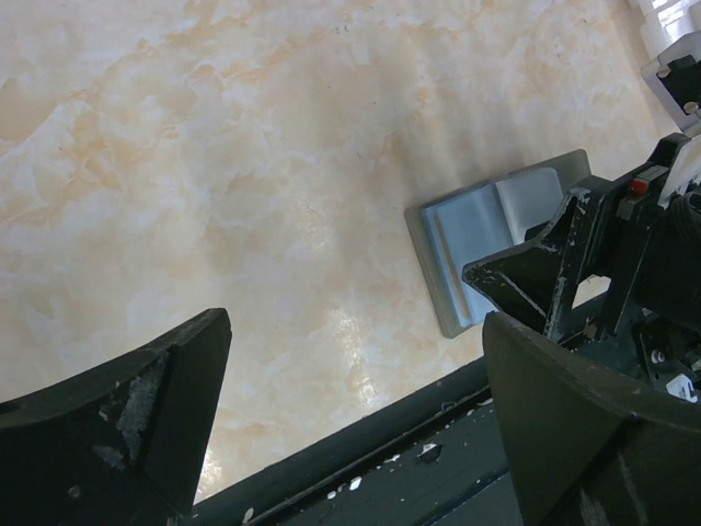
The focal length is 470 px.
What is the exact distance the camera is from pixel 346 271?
32.9cm

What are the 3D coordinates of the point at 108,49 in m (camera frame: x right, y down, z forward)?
(-0.137, -0.121, 0.266)

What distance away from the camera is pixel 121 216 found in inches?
10.57

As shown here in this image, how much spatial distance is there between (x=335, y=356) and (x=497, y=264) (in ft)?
0.406

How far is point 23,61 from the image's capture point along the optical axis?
24.9 cm

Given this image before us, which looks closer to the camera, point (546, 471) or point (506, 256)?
point (546, 471)

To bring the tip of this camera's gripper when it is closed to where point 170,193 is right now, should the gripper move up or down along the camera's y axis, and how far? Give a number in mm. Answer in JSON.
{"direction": "up", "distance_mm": 60}

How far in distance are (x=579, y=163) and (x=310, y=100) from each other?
21.1 cm

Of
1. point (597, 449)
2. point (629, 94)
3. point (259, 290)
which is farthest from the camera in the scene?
point (629, 94)

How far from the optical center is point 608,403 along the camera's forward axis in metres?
0.077

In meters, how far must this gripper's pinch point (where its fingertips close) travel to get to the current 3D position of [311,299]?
0.170

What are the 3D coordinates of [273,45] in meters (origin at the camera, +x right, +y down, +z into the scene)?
(-0.050, -0.142, 0.308)

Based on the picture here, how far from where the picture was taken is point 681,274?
226 mm

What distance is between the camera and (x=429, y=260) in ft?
1.153

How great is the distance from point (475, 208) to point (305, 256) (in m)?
0.139

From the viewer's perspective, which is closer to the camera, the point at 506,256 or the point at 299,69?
the point at 506,256

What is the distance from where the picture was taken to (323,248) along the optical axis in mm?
321

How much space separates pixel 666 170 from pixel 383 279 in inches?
7.18

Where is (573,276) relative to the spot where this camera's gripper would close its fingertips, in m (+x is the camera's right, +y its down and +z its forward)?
(0.111, -0.012, 0.087)

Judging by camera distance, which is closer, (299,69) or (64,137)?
(64,137)

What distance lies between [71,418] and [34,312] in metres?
0.221

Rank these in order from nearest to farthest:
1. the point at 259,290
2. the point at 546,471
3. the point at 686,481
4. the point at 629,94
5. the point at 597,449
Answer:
the point at 686,481
the point at 597,449
the point at 546,471
the point at 259,290
the point at 629,94

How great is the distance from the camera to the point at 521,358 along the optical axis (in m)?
0.114

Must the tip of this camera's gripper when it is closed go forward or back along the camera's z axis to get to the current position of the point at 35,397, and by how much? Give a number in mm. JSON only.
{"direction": "back", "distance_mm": 67}

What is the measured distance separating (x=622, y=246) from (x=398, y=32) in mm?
222

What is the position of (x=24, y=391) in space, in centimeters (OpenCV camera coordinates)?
(-17.2, 6.8, 24.8)

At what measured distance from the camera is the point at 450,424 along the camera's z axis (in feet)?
1.200
